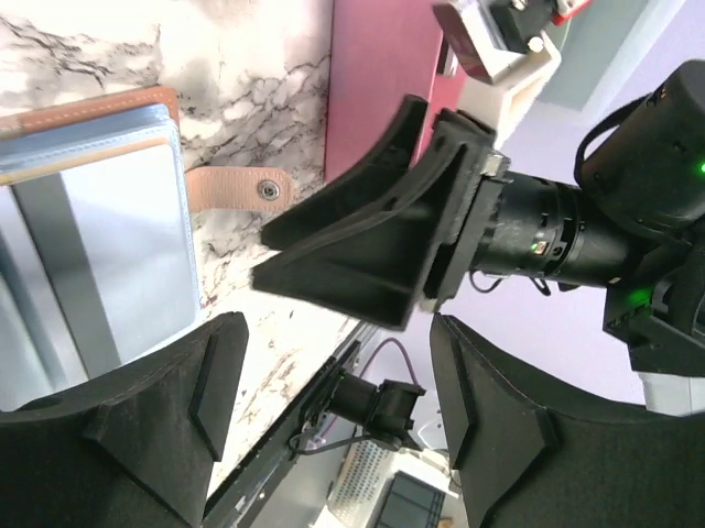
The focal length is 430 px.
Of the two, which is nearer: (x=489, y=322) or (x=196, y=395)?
(x=196, y=395)

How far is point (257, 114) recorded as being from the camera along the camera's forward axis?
0.23 m

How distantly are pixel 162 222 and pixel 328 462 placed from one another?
0.84 meters

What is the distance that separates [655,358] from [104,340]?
272 mm

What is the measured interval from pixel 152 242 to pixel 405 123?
0.15m

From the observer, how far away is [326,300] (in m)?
0.22

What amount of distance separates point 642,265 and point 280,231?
7.97 inches

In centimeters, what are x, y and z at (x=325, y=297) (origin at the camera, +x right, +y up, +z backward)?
(-1.5, -1.4, -21.8)

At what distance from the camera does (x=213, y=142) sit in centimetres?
20.8

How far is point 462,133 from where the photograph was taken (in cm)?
17.2

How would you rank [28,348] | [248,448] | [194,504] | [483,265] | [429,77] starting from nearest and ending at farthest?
[194,504] → [28,348] → [483,265] → [429,77] → [248,448]

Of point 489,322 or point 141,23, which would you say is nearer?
point 141,23

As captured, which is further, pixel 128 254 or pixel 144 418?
pixel 128 254

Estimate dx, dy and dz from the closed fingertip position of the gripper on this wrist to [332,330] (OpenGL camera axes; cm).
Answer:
(-2.4, -5.9, -39.9)

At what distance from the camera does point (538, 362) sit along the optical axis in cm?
81.3

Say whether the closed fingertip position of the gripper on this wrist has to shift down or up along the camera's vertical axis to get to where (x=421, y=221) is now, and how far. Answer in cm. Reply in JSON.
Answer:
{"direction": "up", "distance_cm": 4.1}

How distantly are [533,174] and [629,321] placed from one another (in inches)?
21.24

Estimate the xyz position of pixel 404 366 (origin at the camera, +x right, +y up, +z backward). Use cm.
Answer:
(10.4, -21.0, -92.9)

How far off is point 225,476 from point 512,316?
59.7 cm

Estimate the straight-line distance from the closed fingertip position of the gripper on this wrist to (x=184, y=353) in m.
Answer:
0.06

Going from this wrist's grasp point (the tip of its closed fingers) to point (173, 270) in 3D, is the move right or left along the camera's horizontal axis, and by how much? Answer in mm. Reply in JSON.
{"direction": "left", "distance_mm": 68}

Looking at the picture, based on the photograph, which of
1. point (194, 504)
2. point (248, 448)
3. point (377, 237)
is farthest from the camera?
point (248, 448)

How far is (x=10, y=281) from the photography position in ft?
0.41

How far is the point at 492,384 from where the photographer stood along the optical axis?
0.09 m

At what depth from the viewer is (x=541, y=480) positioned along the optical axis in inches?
2.55

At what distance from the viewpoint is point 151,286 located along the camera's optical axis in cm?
17.0

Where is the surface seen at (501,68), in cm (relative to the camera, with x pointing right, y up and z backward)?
(6.4, 8.9, -19.0)
